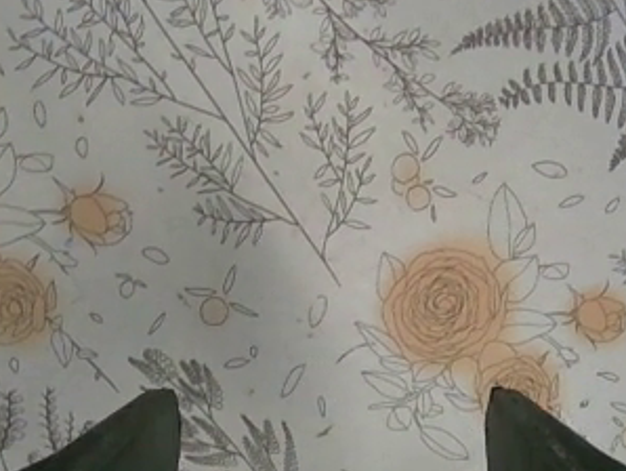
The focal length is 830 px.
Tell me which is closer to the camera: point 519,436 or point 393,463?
point 519,436

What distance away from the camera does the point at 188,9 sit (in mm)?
257

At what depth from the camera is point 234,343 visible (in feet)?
0.88

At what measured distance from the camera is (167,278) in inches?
10.41

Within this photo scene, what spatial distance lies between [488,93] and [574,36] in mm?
34

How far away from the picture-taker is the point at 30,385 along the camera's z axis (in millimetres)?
262

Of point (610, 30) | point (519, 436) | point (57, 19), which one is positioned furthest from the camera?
point (610, 30)

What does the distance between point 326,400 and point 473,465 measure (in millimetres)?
59

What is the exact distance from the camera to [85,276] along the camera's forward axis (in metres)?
0.26

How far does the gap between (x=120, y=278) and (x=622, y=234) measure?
16.9 centimetres

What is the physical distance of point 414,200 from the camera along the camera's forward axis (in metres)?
0.27

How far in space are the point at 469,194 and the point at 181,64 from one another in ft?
0.33

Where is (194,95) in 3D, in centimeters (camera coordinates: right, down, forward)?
(-3.6, -4.2, 25.9)

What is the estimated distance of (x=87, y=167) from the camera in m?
0.26

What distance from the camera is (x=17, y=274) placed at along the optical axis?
25.8 centimetres

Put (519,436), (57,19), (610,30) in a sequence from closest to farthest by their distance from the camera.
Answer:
(519,436), (57,19), (610,30)

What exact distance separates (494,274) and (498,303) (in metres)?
0.01

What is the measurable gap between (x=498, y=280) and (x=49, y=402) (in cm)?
15.3

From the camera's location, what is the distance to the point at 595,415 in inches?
11.34

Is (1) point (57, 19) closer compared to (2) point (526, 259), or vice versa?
(1) point (57, 19)

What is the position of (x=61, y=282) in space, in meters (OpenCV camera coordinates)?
(-0.078, 0.015, 0.260)

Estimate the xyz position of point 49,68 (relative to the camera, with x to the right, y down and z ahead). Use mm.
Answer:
(-79, -49, 253)
